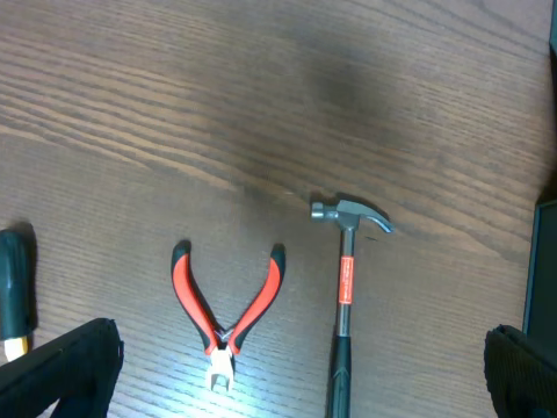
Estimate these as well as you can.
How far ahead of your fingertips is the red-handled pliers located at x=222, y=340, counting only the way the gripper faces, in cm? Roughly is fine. around 13 centimeters
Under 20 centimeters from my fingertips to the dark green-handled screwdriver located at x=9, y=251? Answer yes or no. no
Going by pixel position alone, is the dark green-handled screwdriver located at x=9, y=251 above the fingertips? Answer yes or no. yes
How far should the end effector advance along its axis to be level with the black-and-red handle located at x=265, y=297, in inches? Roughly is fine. around 6 inches
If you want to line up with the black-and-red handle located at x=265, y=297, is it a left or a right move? left
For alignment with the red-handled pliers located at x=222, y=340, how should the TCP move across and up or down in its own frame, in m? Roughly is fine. left: 0.06 meters and down: 0.14 meters
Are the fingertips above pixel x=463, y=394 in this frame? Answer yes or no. yes
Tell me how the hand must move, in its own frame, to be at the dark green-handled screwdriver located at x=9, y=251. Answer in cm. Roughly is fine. left: 21 centimeters, down: 7 centimeters and forward: 15 centimeters
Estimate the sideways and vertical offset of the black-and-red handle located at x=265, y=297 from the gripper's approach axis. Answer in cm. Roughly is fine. left: 3 centimeters and down: 11 centimeters
